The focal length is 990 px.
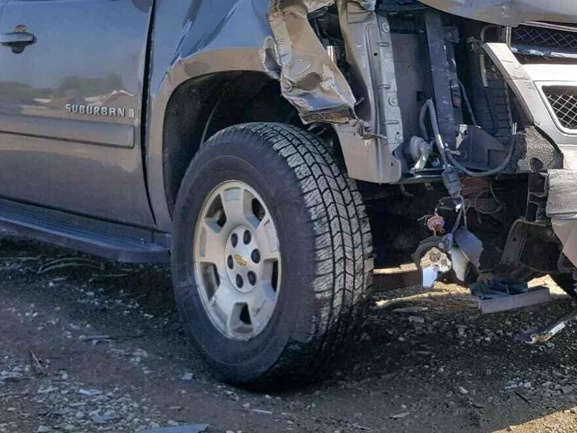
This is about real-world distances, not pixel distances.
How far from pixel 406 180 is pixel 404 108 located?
234 millimetres

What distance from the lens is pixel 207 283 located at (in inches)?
135

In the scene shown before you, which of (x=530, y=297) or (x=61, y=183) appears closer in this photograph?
(x=530, y=297)

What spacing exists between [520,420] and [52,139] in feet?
7.46

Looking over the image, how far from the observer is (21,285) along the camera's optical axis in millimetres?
5016

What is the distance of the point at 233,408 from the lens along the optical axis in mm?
3116

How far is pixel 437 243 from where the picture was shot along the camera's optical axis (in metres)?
2.88

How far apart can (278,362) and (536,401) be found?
2.79 ft

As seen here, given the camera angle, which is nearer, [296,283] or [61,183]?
[296,283]

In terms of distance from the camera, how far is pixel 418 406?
314 cm

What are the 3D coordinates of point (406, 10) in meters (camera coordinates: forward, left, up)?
(3.03, -0.37, 0.64)

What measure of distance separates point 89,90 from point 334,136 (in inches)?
45.9

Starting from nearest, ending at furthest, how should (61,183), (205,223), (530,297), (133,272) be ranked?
(530,297) → (205,223) → (61,183) → (133,272)

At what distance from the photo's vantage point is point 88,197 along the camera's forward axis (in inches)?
163

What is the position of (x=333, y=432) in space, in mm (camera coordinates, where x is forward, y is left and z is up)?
(2921, -133, -629)

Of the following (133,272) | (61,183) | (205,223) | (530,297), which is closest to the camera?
(530,297)

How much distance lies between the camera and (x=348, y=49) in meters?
2.97

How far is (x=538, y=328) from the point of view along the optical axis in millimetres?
3004

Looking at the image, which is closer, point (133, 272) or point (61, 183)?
point (61, 183)

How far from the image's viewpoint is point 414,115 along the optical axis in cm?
296

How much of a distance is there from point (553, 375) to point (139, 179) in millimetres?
1689

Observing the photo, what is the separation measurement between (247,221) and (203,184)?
0.70 feet

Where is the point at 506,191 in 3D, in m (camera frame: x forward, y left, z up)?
(3.01, -0.67, 0.08)
